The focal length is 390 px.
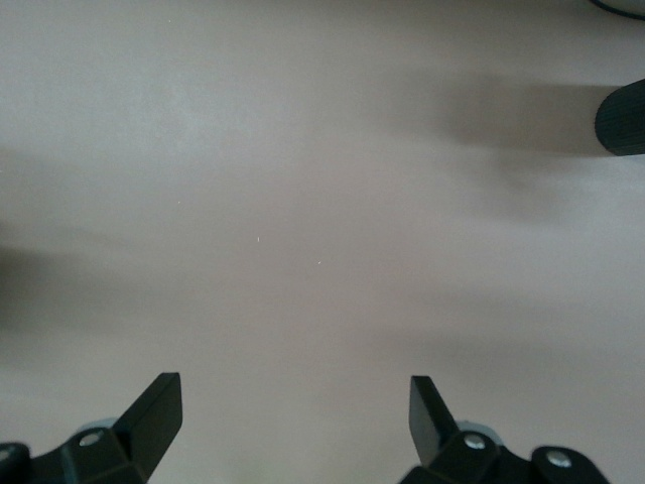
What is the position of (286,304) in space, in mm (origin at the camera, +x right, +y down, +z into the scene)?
(-59, 93, 600)

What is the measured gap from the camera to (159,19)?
1.795ft

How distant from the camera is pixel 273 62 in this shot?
55.0cm

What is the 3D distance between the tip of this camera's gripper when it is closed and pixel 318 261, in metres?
0.43

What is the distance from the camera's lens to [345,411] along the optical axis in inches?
24.47

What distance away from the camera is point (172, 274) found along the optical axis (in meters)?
0.60

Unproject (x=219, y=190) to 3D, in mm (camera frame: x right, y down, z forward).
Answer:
(-157, -79, 578)

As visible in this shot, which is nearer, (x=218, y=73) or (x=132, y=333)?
(x=218, y=73)

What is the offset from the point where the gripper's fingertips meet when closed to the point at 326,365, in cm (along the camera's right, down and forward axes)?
(1.2, 13.2, 44.8)

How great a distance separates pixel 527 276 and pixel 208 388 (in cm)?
52.6

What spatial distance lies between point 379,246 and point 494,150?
0.21 meters

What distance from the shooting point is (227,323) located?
23.93 inches

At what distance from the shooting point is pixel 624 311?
58.2 centimetres

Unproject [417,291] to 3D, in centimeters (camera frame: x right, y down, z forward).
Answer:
(14.0, 7.3, 59.0)

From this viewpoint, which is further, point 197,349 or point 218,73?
point 197,349

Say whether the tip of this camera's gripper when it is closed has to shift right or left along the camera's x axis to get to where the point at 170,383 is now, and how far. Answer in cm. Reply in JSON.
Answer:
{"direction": "left", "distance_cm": 4.5}

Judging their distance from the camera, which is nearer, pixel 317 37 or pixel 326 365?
pixel 317 37

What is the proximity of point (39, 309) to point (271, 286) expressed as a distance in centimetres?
37.6

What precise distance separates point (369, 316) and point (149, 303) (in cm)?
34.3

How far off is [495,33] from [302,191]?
34.5cm

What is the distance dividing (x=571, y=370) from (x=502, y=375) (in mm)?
107

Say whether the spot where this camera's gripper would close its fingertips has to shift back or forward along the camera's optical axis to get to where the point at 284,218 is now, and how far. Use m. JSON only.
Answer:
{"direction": "forward", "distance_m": 0.417}

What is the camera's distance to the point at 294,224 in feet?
1.91

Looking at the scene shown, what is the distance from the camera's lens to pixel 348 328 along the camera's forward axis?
0.60 meters

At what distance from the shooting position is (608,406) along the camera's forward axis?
604 mm
